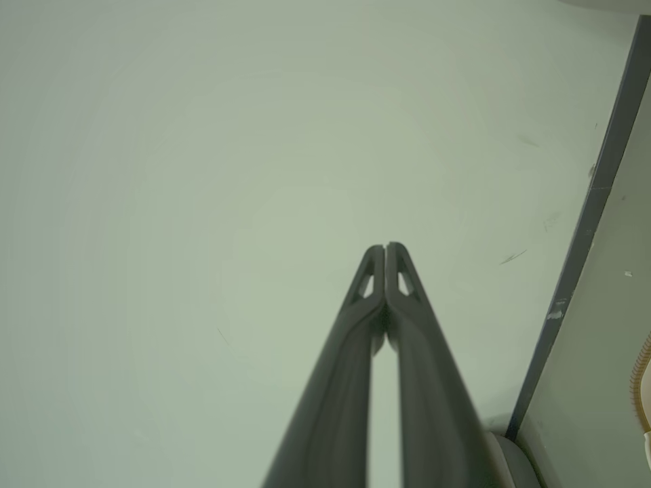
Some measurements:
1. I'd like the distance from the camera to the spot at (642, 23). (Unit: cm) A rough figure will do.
40 cm
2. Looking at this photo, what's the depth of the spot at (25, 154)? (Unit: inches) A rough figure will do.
20 in
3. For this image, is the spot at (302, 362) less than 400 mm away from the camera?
No
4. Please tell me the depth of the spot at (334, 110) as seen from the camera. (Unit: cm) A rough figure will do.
48 cm
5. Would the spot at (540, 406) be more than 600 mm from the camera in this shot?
Yes
